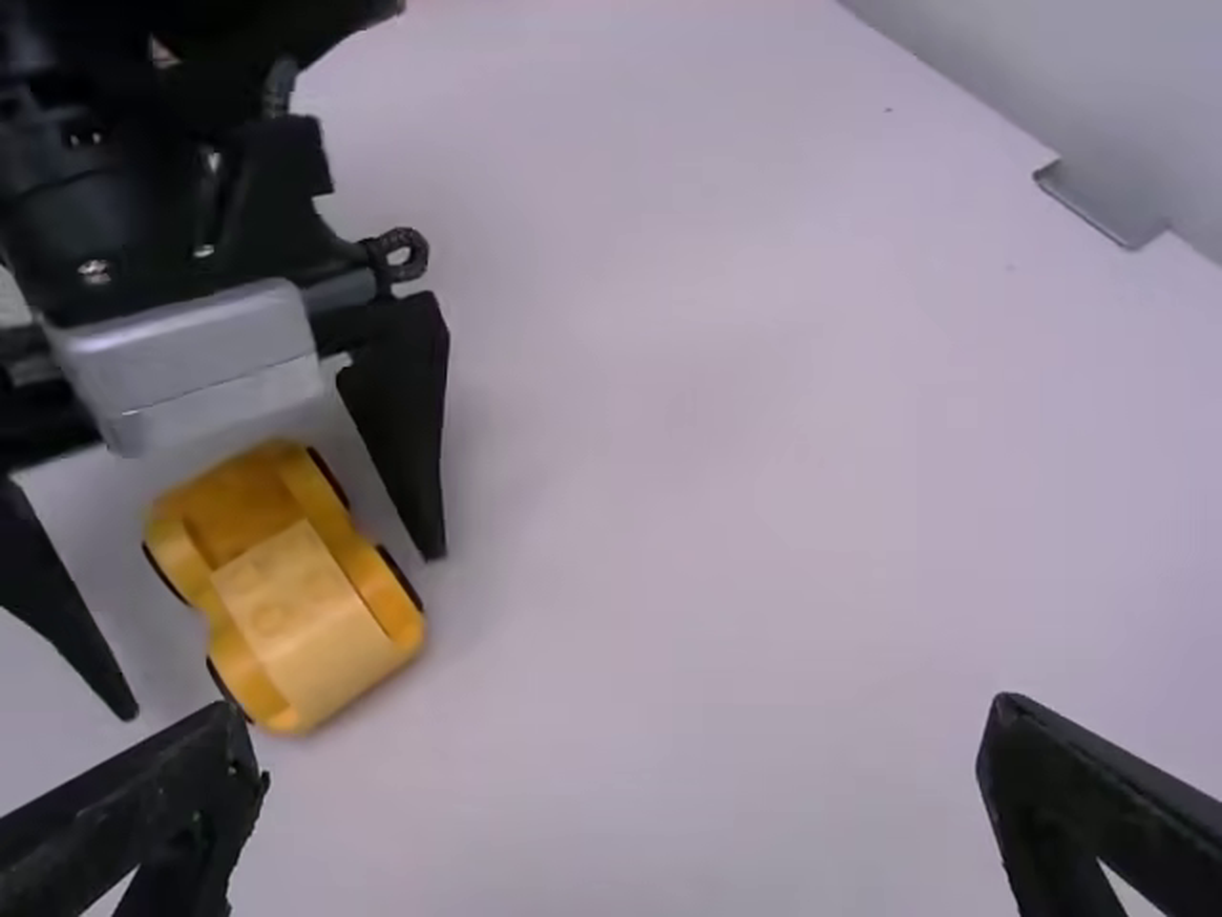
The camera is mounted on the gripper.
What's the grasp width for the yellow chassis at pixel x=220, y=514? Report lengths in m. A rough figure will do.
0.05 meters
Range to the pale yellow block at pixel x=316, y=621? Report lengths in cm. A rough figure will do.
21 centimeters
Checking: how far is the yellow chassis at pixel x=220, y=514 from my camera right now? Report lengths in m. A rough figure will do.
0.24 meters
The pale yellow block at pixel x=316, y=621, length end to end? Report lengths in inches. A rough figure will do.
2 inches
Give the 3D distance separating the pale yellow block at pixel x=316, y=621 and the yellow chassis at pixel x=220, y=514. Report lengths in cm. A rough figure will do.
6 centimeters
